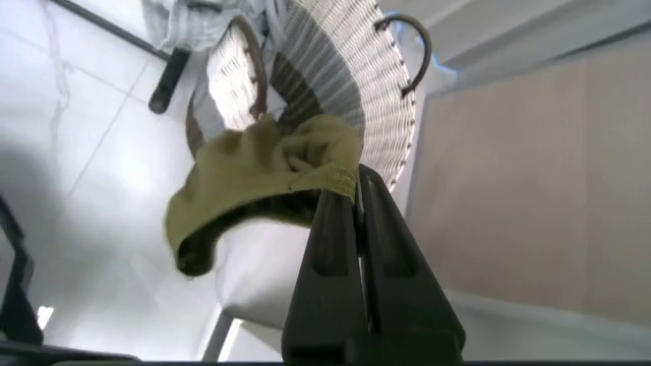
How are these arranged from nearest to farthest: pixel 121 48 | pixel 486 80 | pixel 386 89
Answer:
pixel 386 89 → pixel 121 48 → pixel 486 80

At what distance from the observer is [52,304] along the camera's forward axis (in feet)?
2.14

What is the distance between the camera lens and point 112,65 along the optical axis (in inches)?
29.89

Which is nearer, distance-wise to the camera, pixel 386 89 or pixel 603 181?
pixel 386 89

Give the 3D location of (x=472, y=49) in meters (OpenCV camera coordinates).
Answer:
(0.608, -0.525, 1.300)

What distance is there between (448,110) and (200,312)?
1100 millimetres

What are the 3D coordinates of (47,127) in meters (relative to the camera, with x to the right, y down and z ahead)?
(-0.570, -0.111, 0.680)

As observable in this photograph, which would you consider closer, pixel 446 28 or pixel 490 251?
pixel 490 251

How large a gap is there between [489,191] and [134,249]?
3.285ft

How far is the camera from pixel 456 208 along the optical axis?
3.558 feet

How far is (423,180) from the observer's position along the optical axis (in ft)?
4.01

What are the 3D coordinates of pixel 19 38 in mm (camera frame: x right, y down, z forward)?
(-618, -294, 671)

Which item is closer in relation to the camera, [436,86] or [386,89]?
[386,89]

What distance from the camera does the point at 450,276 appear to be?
39.82 inches

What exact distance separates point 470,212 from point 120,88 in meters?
1.03

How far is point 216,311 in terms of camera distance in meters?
0.83

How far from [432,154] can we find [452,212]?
260 millimetres

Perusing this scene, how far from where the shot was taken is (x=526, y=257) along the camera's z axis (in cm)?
87.6

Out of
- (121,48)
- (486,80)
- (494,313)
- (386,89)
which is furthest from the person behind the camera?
(486,80)

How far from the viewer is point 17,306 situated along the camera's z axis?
0.47 meters

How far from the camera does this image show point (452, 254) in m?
1.03

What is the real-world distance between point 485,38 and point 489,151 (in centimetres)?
47.5

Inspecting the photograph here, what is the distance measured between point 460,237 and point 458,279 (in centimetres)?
13.0
